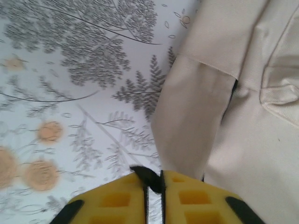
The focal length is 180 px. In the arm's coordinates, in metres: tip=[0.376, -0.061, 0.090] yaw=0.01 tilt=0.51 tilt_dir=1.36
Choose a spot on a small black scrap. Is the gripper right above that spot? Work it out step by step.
Small black scrap: at (148, 176)
Where the gripper would land: (144, 153)
Gap right in the picture ≈ -0.005 m (measured in the arm's xy plane; from this camera angle, the point appears right of the landing spot)
Gap up in the picture ≈ 0.006 m (measured in the arm's xy plane; from this camera angle, the point appears below the landing spot)
Picture right, in the arm's axes = (cos(yaw), sin(yaw)) = (cos(0.01), sin(0.01)) = (1.000, 0.010)
Picture up, in the arm's axes = (-sin(yaw), cos(yaw)) = (-0.010, 1.000)
Move = gap right · picture right + gap up · picture up = -0.005 · (1.000, 0.010) + 0.006 · (-0.010, 1.000) = (-0.005, 0.006) m
New position = tip + move = (0.376, -0.061) + (-0.005, 0.006) = (0.371, -0.055) m
Length of the move = √((-0.005)² + 0.006²) = 0.008 m
Lined up (within 0.02 m)? 0.008 < 0.02, so yes
